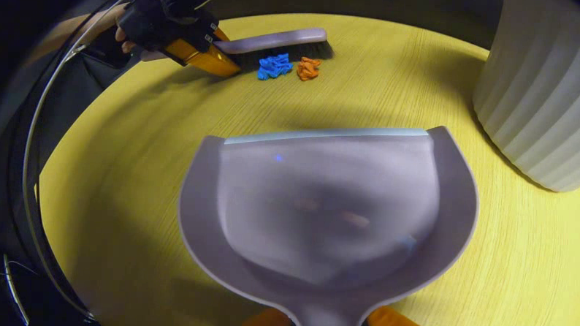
Is the camera closer to the spot at (282, 264) than to the spot at (152, 254)? -> Yes
Along the viewing direction, how far away is the spot at (502, 137)? Answer in a sentence. -> I'd estimate 15.9 cm.
Measure the straight-line distance from the spot at (282, 264) to the spot at (152, 254). Answer in a sentence. -> I get 14.0 cm.
